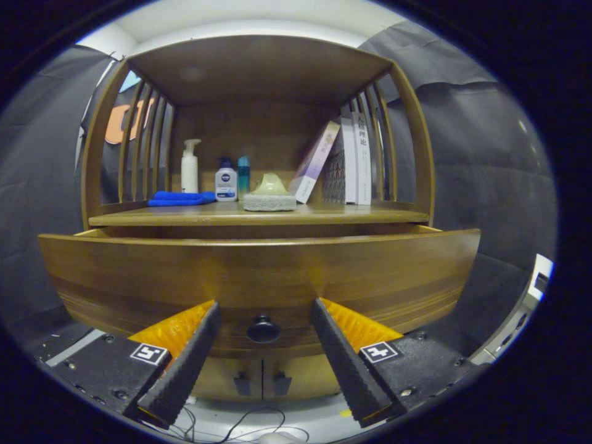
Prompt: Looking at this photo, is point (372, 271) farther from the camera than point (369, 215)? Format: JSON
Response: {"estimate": false}

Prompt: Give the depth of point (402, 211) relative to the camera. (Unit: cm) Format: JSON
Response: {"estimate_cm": 31.2}

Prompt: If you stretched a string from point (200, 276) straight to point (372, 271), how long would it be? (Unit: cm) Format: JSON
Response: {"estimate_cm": 13.6}

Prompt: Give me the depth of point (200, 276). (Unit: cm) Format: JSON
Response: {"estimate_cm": 12.7}

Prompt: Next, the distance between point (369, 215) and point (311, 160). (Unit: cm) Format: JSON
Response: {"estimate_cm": 22.3}

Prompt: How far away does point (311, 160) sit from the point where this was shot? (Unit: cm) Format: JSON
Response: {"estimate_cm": 42.0}

